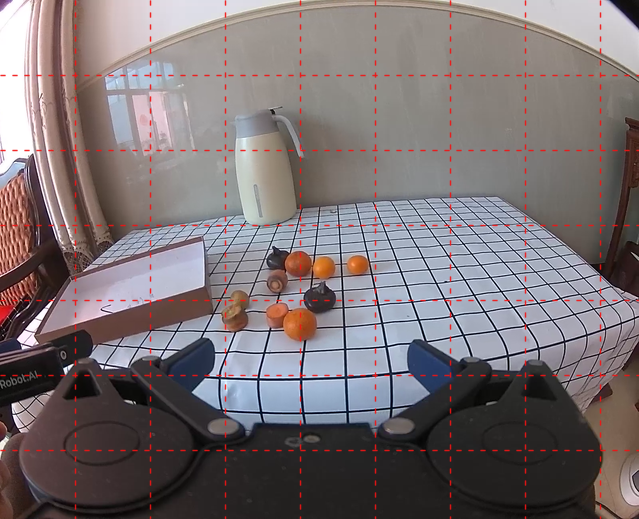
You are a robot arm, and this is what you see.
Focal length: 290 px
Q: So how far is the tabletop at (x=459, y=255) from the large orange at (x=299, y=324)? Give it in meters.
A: 0.318 m
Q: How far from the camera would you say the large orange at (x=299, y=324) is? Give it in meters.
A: 0.341 m
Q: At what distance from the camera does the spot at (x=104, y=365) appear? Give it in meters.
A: 0.330 m
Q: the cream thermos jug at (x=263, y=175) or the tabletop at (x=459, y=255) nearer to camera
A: The tabletop
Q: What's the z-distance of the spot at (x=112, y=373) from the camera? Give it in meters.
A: 0.074 m
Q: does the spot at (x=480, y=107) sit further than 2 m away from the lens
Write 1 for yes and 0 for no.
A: 0
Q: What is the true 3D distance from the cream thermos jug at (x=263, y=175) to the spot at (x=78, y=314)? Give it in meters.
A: 0.496 m
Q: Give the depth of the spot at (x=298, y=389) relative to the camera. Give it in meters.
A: 0.297 m
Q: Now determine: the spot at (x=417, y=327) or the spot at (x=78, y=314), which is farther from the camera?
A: The spot at (x=78, y=314)
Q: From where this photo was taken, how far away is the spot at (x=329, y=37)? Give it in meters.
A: 0.573 m
